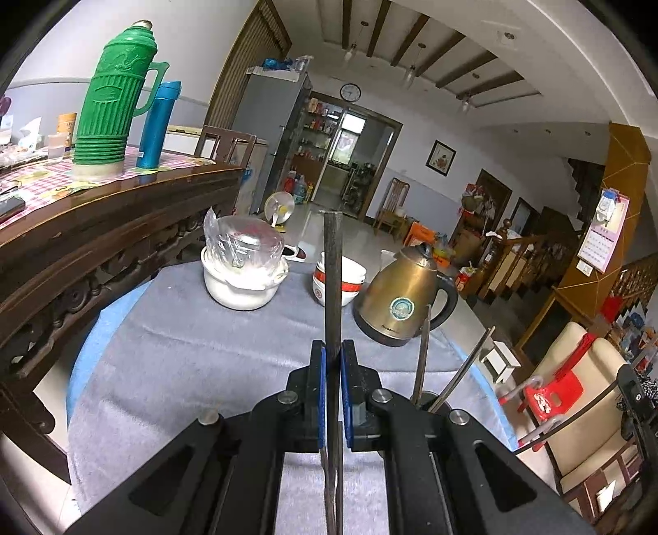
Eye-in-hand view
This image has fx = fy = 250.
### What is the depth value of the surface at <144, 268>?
44.1cm.

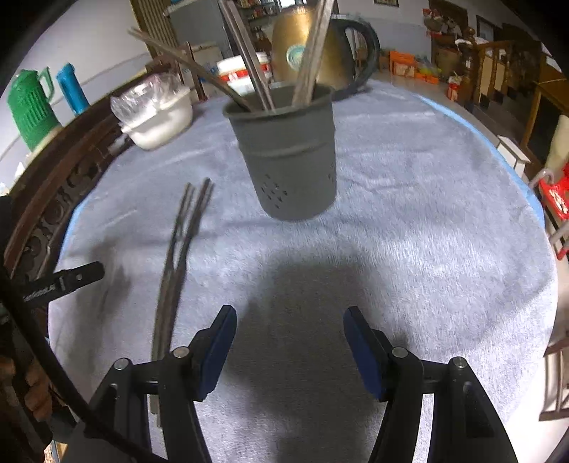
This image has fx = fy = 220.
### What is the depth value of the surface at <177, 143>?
35.9cm.

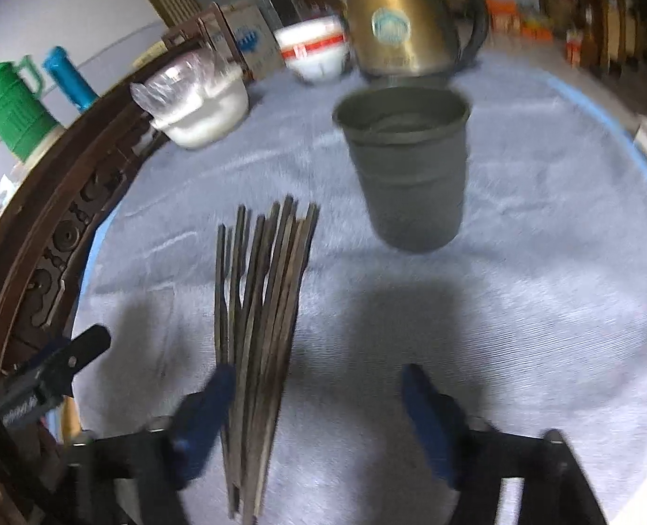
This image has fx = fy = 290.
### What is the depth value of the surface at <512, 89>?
29.7cm.

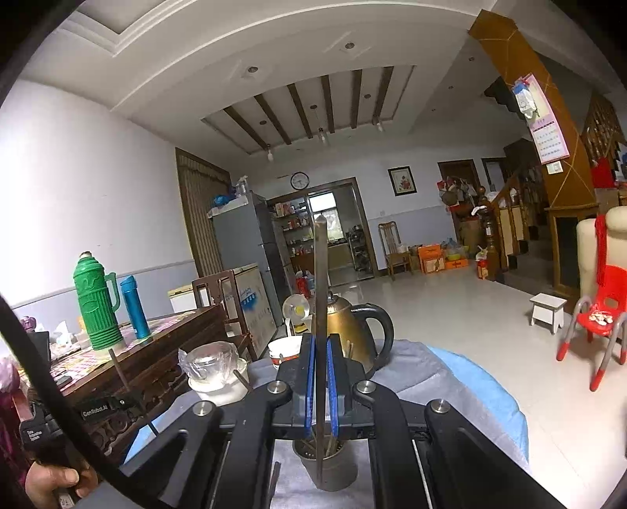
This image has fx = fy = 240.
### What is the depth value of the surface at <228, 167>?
385.8cm.

